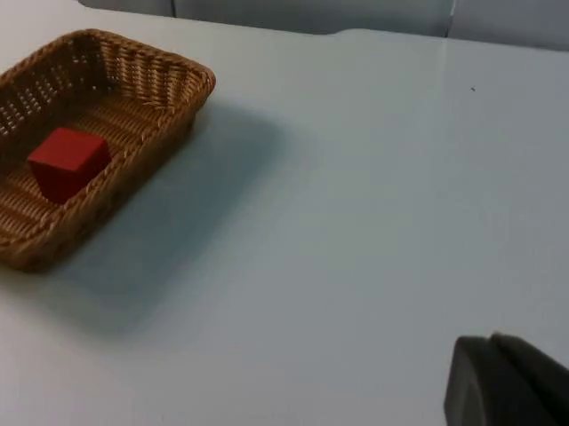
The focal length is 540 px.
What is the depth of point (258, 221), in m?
0.52
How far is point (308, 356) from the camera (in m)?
0.43
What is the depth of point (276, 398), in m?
0.41
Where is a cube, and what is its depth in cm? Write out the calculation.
Pixel: (68, 161)
Edge pixels: (39, 186), (94, 135)
Span in the image = √((94 - 39)² + (186 - 135)²) = 75 px
True span ≈ 7.1 cm
Depth = focal length × true span / span in the image = 540 × 7.1 / 75 = 51.1 cm
